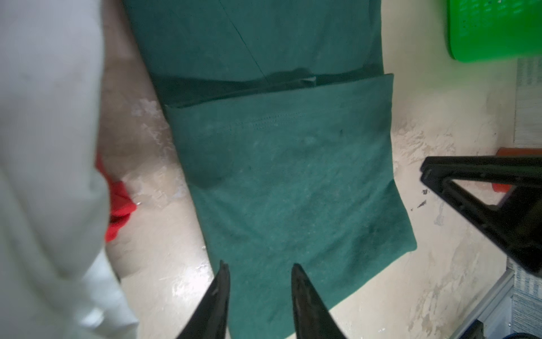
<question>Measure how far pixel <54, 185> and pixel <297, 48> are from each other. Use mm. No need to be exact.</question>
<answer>177</answer>
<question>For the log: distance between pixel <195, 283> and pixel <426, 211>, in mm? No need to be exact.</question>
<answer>352</answer>
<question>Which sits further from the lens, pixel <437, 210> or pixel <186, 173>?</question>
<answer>pixel <437, 210></answer>
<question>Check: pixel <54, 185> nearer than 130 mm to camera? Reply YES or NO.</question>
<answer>YES</answer>
